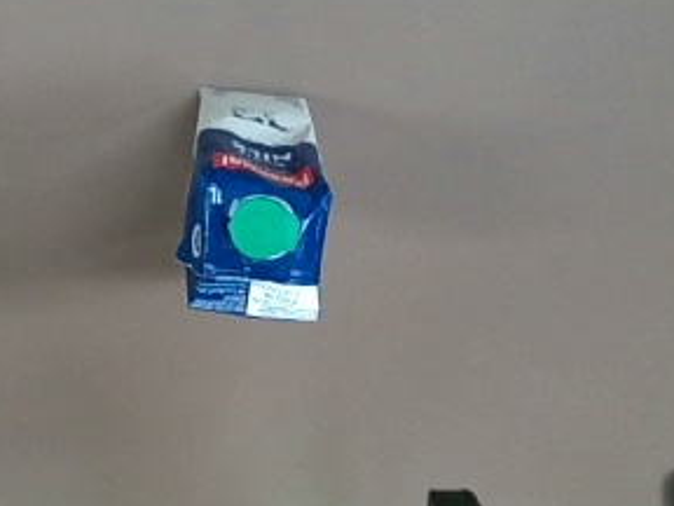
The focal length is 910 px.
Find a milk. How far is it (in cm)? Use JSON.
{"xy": [258, 228], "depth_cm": 45.4}
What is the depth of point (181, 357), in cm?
69.6
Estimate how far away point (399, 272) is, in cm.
68.3
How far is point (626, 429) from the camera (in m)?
0.725
